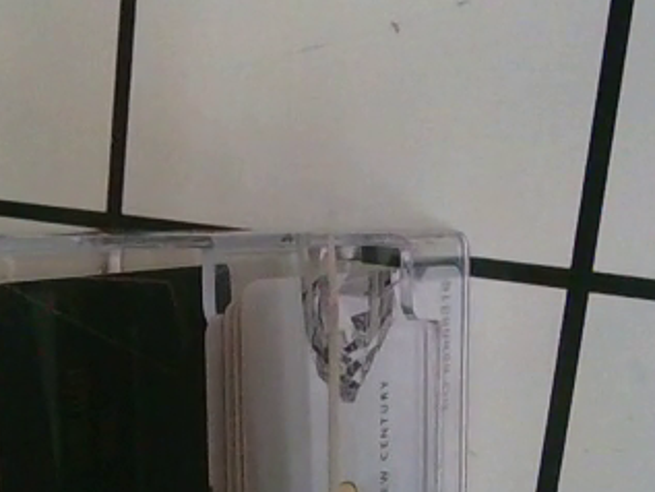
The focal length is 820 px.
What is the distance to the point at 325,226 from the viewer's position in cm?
16.8

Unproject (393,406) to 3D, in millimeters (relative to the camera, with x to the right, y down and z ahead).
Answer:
(12, 28, 143)

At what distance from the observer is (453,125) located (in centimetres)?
16.0

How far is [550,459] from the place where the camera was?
6.15 inches

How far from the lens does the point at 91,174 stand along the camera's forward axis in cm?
18.3

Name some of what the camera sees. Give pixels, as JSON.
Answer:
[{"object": "clear plastic box", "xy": [73, 449]}]

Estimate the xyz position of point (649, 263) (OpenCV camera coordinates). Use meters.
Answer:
(0.059, 0.003, 0.150)

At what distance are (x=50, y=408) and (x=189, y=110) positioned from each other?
3.40 inches

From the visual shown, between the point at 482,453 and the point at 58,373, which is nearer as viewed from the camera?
the point at 58,373

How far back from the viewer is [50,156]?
186 mm

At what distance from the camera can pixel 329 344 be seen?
12.9 centimetres

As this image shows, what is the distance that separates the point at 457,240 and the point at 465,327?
0.056 feet

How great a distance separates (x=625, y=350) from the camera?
152 millimetres

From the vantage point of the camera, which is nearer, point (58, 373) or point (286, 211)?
point (58, 373)

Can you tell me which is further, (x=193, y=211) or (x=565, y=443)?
(x=193, y=211)

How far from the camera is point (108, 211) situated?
0.18 meters

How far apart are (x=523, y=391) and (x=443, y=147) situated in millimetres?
50
